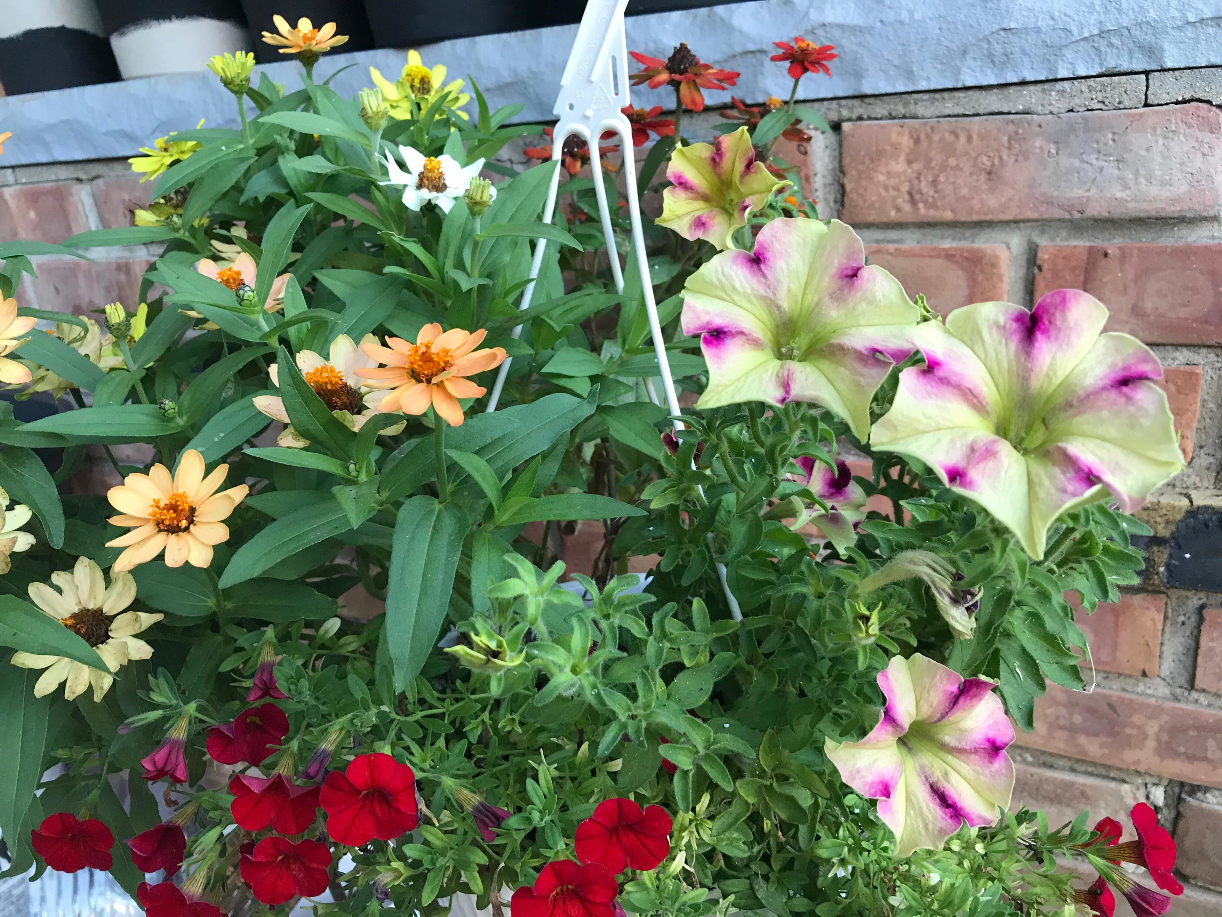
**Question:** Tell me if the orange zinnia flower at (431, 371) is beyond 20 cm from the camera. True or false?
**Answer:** True.

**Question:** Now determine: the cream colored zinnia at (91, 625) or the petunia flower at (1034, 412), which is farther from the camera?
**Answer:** cream colored zinnia

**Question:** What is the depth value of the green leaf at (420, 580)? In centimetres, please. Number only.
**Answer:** 30.7

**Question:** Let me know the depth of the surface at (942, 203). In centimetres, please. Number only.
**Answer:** 50.6

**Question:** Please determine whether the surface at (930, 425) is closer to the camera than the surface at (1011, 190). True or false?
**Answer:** True.

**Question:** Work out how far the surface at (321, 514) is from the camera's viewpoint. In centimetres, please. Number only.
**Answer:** 32.8

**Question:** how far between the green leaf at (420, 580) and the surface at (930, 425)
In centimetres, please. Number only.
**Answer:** 15.3

